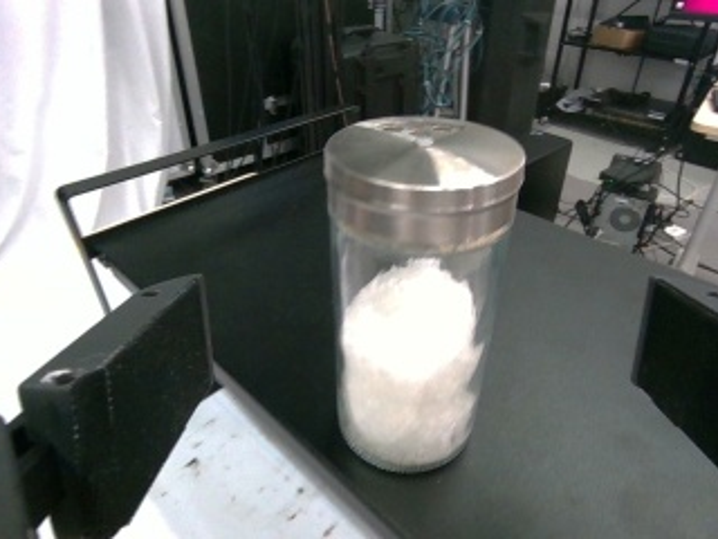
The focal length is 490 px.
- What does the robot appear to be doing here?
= Reaching to grasp a shaker
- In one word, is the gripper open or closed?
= Open
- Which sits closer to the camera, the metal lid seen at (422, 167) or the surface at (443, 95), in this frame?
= metal lid seen at (422, 167)
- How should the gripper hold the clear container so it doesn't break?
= Gently, around its glass sides
